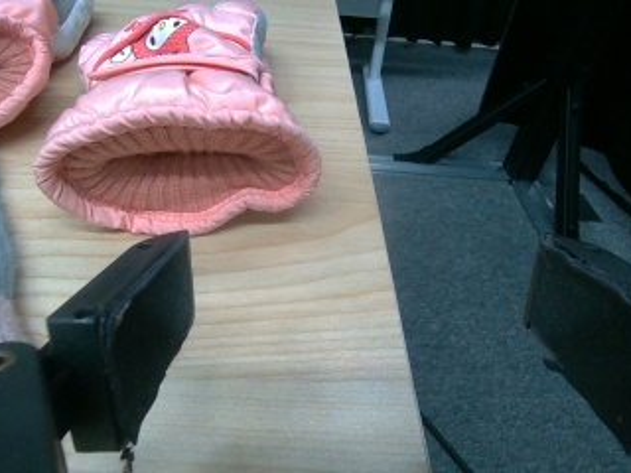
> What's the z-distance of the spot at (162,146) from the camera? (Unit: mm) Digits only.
148
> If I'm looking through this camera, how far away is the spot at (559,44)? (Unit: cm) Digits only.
107.2
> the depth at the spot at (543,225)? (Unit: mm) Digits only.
1125
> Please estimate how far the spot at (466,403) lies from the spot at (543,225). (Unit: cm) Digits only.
57.8
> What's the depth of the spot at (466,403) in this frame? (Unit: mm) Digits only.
782
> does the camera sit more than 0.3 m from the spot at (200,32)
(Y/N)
N
